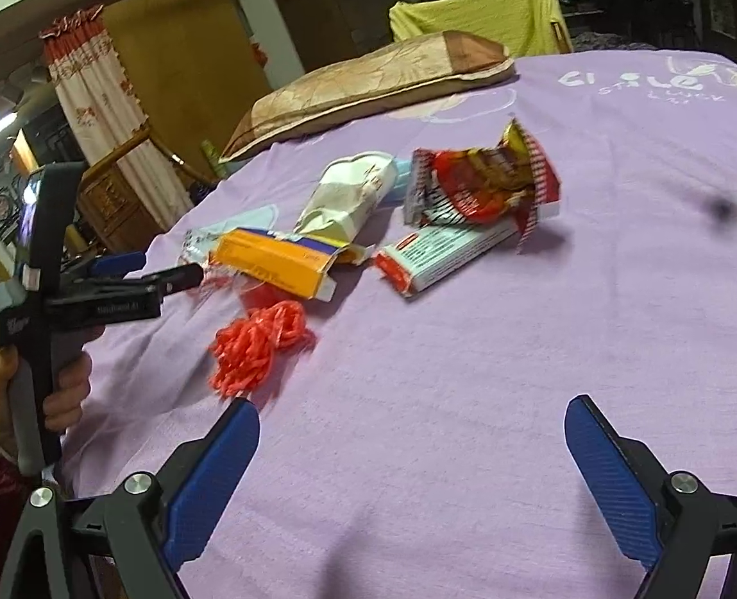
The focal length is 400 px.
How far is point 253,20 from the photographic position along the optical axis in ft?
7.03

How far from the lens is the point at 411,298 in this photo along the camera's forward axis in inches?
9.86

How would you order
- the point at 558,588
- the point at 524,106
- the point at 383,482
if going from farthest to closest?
the point at 524,106, the point at 383,482, the point at 558,588

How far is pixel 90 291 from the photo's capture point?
0.20m

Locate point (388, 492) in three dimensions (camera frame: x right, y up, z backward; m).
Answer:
(0.007, -0.085, -0.160)

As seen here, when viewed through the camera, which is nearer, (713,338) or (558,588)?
(558,588)

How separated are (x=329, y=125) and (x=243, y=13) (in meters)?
2.37

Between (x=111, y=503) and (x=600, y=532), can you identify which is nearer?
(x=111, y=503)

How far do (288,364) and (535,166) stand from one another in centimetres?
19.5

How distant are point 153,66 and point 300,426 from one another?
7.526 feet

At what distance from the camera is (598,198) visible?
25.3 centimetres

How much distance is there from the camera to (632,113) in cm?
34.0

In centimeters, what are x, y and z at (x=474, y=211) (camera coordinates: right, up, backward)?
(6.7, 5.6, -24.1)

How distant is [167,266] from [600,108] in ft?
1.90

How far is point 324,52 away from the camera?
2.21 meters

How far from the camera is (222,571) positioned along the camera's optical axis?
0.485 feet

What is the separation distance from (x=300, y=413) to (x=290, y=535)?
0.240 ft

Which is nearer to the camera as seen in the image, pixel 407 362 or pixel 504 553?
pixel 504 553

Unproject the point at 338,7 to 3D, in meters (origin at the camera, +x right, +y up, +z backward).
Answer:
(-0.243, 1.783, -1.942)

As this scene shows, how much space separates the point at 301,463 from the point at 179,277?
15.9cm

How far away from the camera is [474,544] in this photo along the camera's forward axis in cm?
12.7

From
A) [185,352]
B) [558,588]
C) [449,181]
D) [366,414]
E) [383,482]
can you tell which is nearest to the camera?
[558,588]

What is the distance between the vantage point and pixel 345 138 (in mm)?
612
